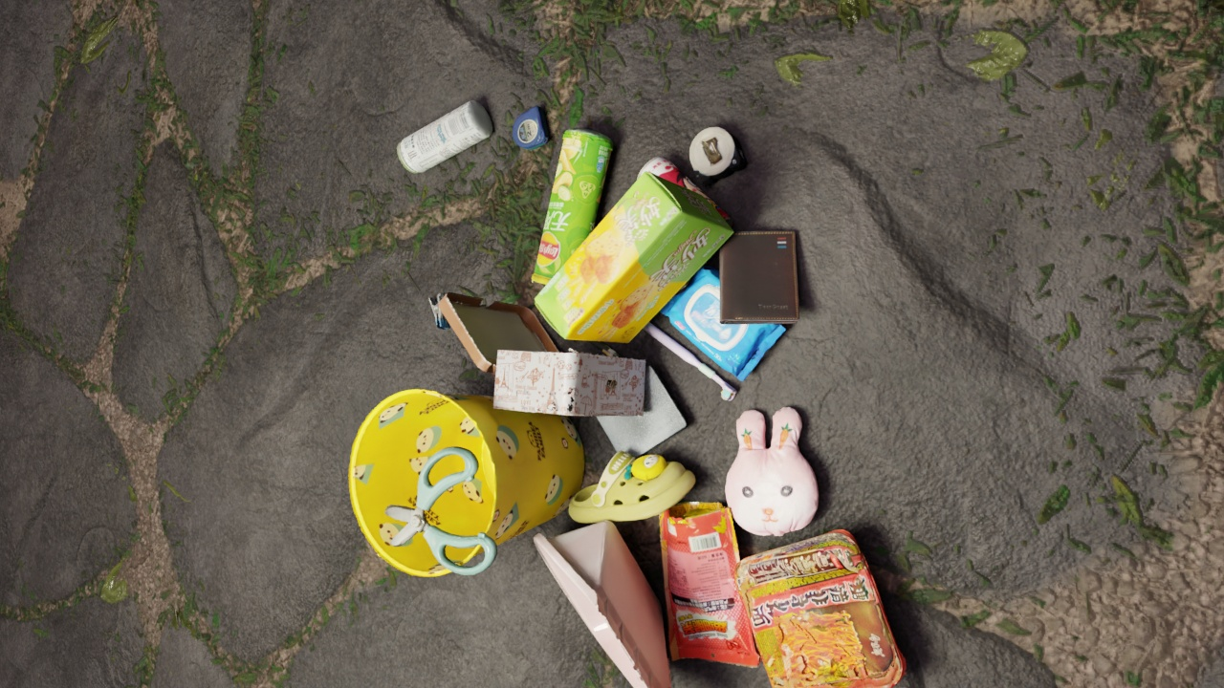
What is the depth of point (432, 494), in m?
1.028
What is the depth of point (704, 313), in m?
1.099
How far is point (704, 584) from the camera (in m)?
1.099
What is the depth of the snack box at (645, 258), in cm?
105.4
